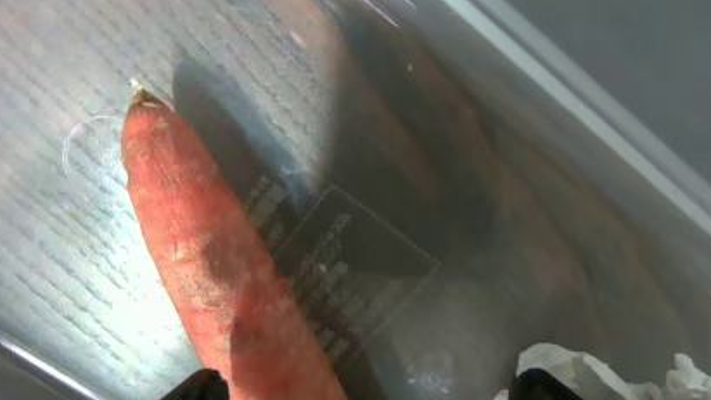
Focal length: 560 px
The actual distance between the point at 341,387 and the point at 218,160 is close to 5.5 cm.
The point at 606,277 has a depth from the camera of 12.3 cm.
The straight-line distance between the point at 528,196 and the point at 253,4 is 6.8 cm.
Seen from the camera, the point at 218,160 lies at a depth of 11.7 cm.
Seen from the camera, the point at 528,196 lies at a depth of 11.8 cm.
